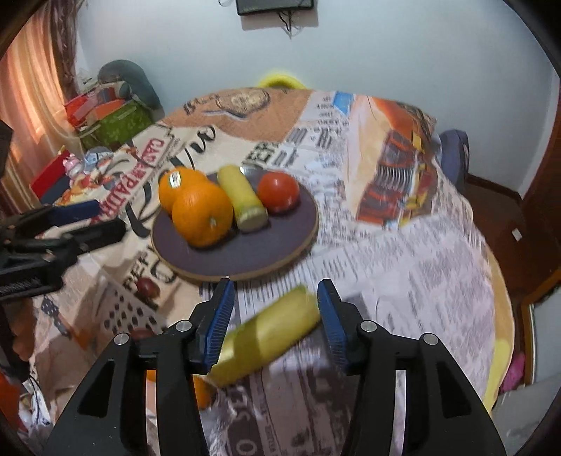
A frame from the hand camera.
**Question:** Compute the depth of the surface at (425,157) in camera coordinates. Answer in a sentence.
**Answer:** In this image, the depth of the surface at (425,157) is roughly 324 millimetres.

**Question:** Tell me the distance between the surface at (190,327) and the surface at (278,337). Answer in a sentence.
**Answer:** The distance from the surface at (190,327) to the surface at (278,337) is 87 millimetres.

**Question:** which is nearer, the surface at (282,52) or the surface at (445,208)
Answer in a sentence.
**Answer:** Looking at the surface at (282,52) and the surface at (445,208), the camera sits closer to the surface at (445,208).

**Question:** How far back is the surface at (95,256) relative to the surface at (278,337), as seen by the camera? Answer in a sentence.
**Answer:** The extra depth of the surface at (95,256) over the surface at (278,337) is 89 millimetres.

**Question:** is the surface at (190,327) behind the surface at (100,218) depth-wise
Answer yes or no.
**Answer:** no

**Question:** What distance is there between the surface at (100,218) and the surface at (282,52)? Answer in a sentence.
**Answer:** In the real scene, the surface at (100,218) and the surface at (282,52) are separated by 1174 millimetres, point to point.

